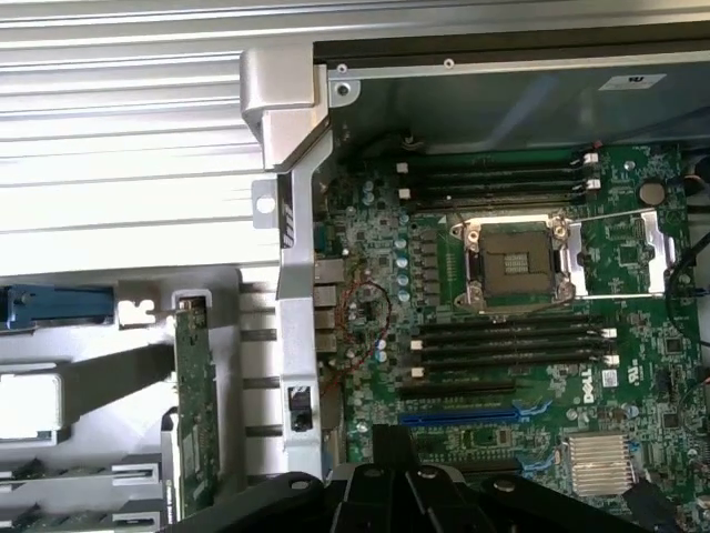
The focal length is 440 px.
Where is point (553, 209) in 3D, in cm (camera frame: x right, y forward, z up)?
(16.1, 35.1, 5.0)

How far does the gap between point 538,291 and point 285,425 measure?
24.0 centimetres

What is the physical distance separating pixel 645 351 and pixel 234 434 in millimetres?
339

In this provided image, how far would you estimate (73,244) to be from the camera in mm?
372

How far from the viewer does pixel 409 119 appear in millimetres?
275

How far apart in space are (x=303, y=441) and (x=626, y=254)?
11.90 inches

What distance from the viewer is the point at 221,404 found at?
35.9cm

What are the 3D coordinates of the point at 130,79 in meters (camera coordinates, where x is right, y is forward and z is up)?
(-0.197, 0.380, 0.169)

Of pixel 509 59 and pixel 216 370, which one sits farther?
pixel 216 370

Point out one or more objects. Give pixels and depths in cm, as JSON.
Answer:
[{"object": "motherboard", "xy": [377, 255], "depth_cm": 35.0}, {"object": "bare processor socket", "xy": [516, 261], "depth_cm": 34.8}]

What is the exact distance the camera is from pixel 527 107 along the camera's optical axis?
0.263 meters

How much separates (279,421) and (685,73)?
35.2cm

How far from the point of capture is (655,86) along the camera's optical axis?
0.777 ft

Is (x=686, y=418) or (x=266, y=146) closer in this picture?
(x=266, y=146)

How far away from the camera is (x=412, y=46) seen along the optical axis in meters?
0.202

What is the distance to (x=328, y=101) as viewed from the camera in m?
0.206

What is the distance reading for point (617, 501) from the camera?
337 mm

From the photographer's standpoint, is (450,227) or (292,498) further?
(450,227)
